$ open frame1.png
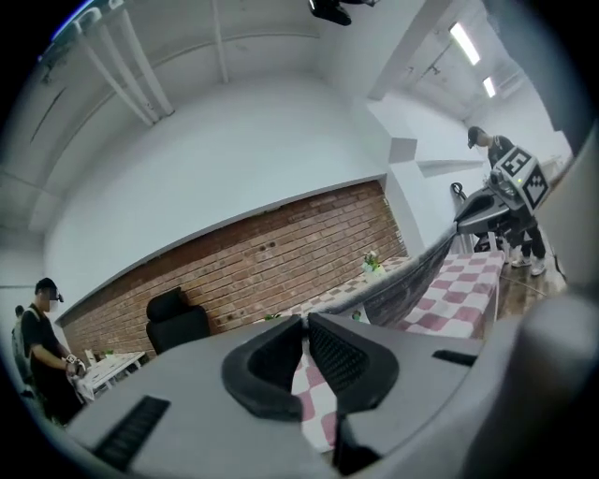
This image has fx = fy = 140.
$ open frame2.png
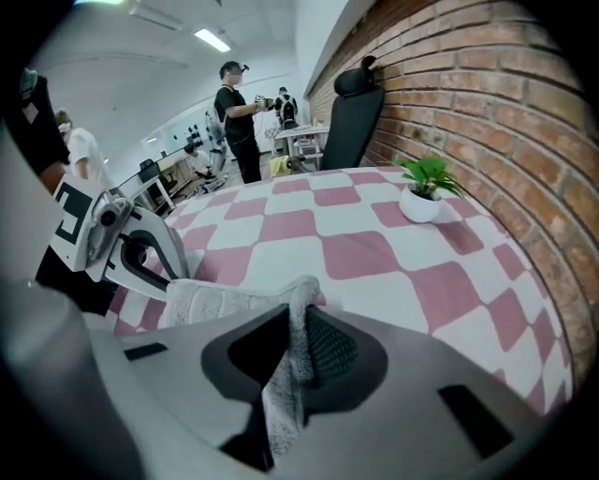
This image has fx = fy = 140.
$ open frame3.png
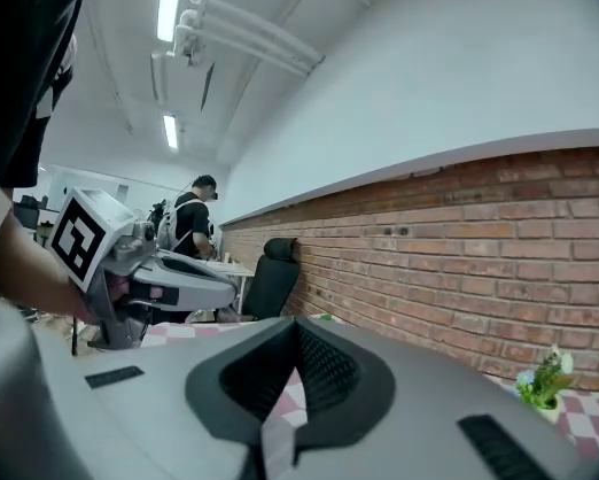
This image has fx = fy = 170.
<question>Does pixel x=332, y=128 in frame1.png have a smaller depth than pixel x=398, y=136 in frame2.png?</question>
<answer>no</answer>
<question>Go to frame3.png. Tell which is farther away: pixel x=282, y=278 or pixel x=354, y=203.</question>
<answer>pixel x=282, y=278</answer>
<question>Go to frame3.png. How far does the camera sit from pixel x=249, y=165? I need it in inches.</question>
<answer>93.7</answer>
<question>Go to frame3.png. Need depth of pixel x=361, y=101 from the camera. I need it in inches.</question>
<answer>28.3</answer>
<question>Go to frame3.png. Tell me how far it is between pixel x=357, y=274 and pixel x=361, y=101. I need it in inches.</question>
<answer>34.9</answer>
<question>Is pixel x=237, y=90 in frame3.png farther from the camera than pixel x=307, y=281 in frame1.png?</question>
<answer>yes</answer>
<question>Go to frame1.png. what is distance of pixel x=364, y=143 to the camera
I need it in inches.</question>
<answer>40.8</answer>
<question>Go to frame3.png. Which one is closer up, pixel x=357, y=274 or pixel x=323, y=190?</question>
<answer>pixel x=357, y=274</answer>
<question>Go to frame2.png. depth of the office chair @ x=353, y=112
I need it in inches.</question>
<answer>20.2</answer>
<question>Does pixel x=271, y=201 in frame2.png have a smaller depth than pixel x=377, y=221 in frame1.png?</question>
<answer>yes</answer>
